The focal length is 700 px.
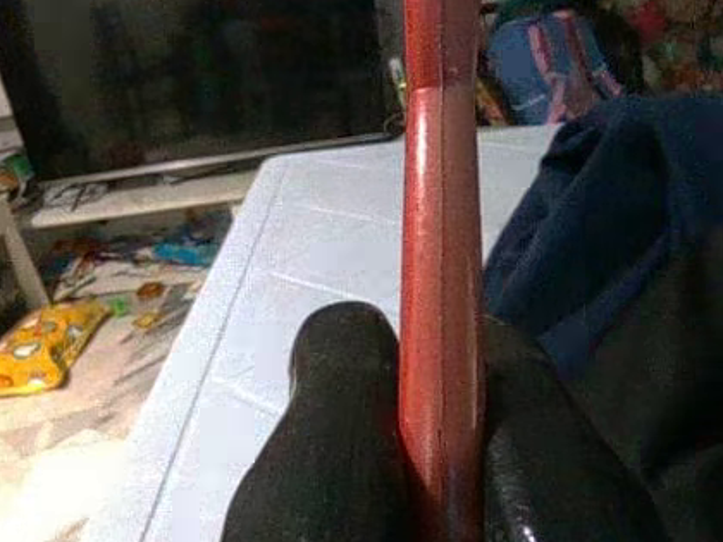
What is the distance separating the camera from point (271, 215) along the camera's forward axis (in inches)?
25.59

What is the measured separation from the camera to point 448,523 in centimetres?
6.3

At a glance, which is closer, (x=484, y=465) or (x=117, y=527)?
(x=484, y=465)

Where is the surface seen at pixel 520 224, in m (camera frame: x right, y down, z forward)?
(0.077, -0.022, 0.339)

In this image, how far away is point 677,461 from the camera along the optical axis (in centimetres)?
19.6

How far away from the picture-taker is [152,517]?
309 millimetres

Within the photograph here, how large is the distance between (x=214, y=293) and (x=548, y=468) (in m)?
0.470

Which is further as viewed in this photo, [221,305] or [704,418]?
[221,305]

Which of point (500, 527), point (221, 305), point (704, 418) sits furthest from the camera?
point (221, 305)

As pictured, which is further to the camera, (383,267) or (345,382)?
(383,267)

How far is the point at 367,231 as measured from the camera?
1.899 ft

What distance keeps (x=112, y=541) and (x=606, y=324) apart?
0.228 metres

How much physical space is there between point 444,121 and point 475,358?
0.089 ft

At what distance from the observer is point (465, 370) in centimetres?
6.7

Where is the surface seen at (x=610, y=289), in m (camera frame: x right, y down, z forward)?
(0.098, 0.008, 0.273)

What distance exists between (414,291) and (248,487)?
25 millimetres

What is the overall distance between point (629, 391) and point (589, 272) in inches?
3.06

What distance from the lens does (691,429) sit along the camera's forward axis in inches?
7.79

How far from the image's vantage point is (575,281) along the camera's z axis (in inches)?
11.08

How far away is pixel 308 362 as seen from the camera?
8.2 cm

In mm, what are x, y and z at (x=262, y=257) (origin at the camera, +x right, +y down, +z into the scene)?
(-80, -10, 563)

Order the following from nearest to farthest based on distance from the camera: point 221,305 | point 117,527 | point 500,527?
point 500,527 < point 117,527 < point 221,305
